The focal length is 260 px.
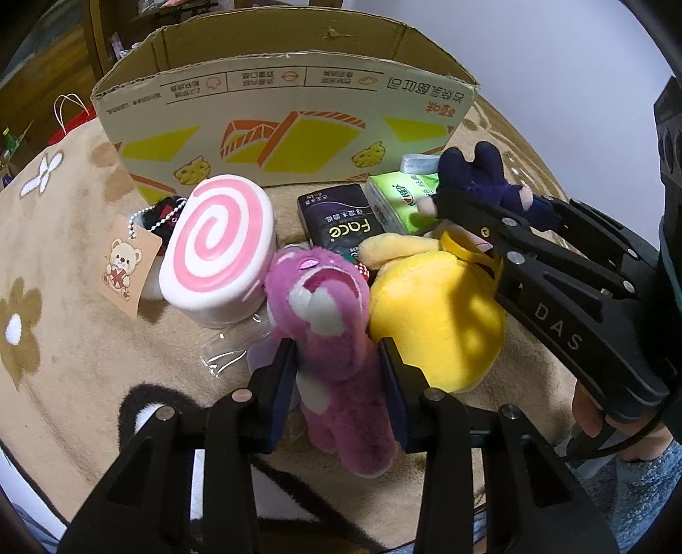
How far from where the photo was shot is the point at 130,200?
0.162 m

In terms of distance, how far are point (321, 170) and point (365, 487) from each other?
220 mm

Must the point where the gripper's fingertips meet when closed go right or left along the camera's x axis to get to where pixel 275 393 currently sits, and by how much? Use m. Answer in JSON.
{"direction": "left", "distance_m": 0.019}

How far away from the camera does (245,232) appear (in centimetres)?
11.8

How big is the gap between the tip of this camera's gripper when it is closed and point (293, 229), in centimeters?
9.0

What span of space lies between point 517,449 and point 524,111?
1283mm

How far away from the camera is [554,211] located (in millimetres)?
103

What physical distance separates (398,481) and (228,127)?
0.242 m

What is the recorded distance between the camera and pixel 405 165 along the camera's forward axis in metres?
0.125

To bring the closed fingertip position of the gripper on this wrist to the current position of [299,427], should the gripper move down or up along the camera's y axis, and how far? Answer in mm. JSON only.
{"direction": "down", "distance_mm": 50}

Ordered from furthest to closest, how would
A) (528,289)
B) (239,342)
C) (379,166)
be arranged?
1. (379,166)
2. (239,342)
3. (528,289)

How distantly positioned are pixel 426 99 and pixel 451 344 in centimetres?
14.2

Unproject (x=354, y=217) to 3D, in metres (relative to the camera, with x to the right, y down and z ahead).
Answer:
(0.011, -0.039, 0.164)

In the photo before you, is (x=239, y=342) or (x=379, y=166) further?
(x=379, y=166)

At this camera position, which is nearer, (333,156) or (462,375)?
(462,375)

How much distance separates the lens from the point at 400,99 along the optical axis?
0.127 m

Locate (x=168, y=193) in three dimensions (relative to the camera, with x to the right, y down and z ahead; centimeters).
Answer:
(-12.4, -6.3, 15.8)

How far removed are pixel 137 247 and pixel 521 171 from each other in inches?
16.30

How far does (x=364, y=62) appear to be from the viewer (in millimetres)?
99

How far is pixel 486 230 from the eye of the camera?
10.2 centimetres

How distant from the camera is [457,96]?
4.85 inches

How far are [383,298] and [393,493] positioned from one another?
0.132m

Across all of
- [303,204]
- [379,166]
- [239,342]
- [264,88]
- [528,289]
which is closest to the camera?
[528,289]

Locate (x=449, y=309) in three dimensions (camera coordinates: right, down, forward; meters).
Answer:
(0.055, 0.015, 0.119)

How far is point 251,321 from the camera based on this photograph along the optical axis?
150mm

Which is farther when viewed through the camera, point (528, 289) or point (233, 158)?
point (233, 158)

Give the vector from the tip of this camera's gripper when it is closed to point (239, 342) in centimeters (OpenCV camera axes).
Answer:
(-5.7, 0.3, 1.3)
